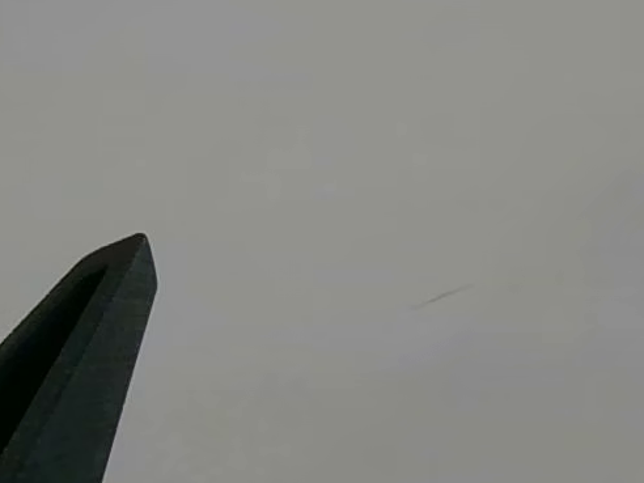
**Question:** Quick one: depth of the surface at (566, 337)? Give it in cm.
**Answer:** ~29.9 cm

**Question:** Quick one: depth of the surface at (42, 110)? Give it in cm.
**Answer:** ~48.7 cm

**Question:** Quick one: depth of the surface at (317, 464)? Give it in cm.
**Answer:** ~27.3 cm

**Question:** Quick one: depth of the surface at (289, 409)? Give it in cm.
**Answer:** ~29.3 cm

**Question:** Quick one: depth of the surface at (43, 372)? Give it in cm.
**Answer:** ~10.8 cm

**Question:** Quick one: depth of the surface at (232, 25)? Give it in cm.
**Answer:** ~54.0 cm

